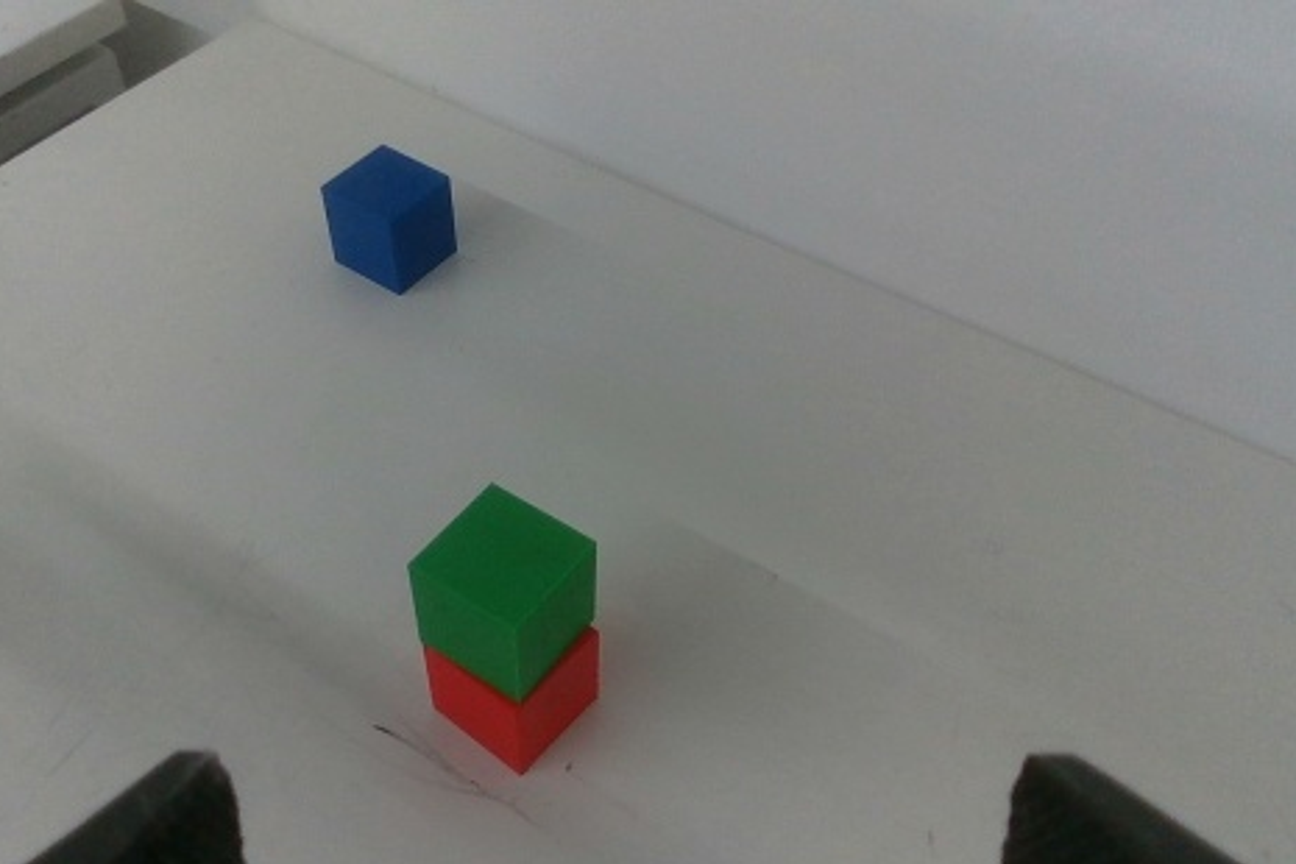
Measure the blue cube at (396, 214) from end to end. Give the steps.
Physical size ≈ 7.8 cm
Edges: (335, 257), (448, 179)
Apparent size = √((448 − 335)² + (257 − 179)²) = 137 px
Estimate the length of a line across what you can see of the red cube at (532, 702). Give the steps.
Physical size ≈ 6.2 cm
Edges: (445, 714), (595, 695)
Apparent size = √((595 − 445)² + (714 − 695)²) = 151 px
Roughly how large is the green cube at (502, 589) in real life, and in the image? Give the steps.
Physical size ≈ 6.8 cm
Edges: (455, 663), (550, 515)
Apparent size = √((550 − 455)² + (663 − 515)²) = 176 px
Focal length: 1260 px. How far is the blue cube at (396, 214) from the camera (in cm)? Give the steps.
Depth = focal length × physical size / apparent size = 1260 × 7.8 / 137 = 71.7 cm
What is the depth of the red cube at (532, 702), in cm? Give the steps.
Depth = focal length × physical size / apparent size = 1260 × 6.2 / 151 = 51.7 cm
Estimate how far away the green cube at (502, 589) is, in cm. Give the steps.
Depth = focal length × physical size / apparent size = 1260 × 6.8 / 176 = 48.7 cm
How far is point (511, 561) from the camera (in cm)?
45.2
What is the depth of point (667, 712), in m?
0.529
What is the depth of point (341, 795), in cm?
50.6
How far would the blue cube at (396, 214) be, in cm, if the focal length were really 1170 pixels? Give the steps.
Depth = focal length × physical size / apparent size = 1170 × 7.8 / 137 = 66.6 cm
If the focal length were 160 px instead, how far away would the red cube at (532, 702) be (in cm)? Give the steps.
Depth = focal length × physical size / apparent size = 160 × 6.2 / 151 = 6.6 cm
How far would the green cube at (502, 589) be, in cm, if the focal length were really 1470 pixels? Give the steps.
Depth = focal length × physical size / apparent size = 1470 × 6.8 / 176 = 56.8 cm
